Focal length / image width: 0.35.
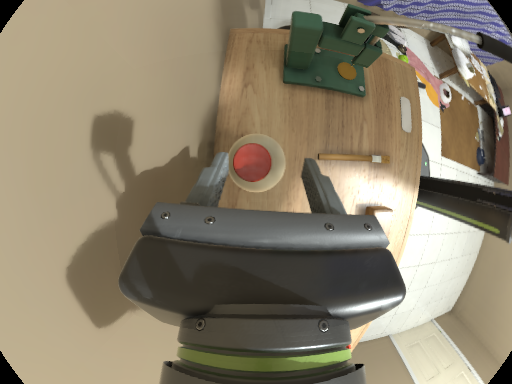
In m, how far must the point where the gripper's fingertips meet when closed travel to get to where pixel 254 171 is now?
0.028

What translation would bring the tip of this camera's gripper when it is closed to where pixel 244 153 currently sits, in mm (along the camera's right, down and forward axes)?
(-21, -15, 24)

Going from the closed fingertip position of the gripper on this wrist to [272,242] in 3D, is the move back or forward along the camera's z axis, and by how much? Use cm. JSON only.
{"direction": "back", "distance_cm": 9.7}

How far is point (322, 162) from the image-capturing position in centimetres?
33.9

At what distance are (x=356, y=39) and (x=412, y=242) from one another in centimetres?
156.7

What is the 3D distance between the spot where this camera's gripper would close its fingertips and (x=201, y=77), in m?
0.198

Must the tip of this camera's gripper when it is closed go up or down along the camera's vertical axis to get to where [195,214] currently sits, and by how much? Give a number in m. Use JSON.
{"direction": "down", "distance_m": 0.035}

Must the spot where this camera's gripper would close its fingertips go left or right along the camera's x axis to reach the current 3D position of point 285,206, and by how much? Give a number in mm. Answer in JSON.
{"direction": "right", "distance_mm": 50}

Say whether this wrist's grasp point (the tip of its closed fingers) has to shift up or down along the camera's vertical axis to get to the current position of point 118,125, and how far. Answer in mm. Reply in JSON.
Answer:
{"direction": "up", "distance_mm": 27}

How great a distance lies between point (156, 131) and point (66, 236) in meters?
0.131

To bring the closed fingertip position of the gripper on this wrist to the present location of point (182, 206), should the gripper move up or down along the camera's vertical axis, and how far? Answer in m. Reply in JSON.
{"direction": "down", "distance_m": 0.032}

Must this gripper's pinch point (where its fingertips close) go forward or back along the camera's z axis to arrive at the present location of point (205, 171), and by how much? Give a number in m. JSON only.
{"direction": "back", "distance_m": 0.035}

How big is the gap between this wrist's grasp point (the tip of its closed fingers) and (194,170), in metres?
0.155

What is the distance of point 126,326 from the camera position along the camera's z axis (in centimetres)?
10.7

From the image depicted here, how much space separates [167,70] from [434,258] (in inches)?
85.03

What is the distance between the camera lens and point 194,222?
0.232 feet

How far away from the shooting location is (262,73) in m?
0.320

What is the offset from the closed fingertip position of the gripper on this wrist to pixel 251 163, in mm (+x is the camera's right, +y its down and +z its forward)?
(-14, -5, 25)

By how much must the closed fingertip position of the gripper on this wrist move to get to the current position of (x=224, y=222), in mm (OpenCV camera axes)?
(-22, 37, -90)

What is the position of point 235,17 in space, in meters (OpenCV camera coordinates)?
(-0.055, -0.465, 0.322)
